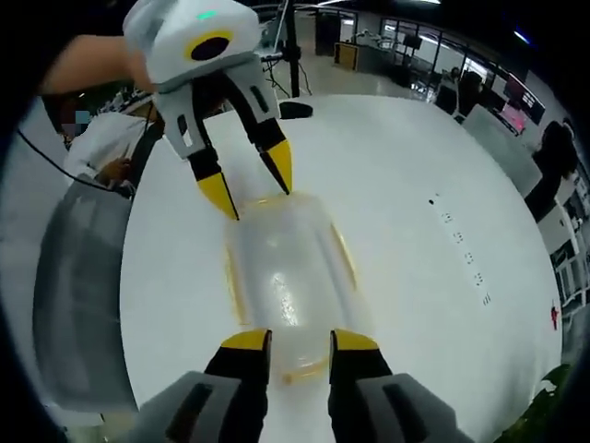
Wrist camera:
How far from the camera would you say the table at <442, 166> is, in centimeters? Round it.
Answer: approx. 35 centimeters
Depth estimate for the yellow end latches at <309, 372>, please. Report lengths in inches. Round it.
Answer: approx. 7 inches
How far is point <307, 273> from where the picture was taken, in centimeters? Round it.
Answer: approx. 24 centimeters
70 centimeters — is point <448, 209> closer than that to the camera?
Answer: yes
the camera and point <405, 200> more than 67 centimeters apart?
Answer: no
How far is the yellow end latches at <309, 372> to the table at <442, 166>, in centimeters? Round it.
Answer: approx. 51 centimeters
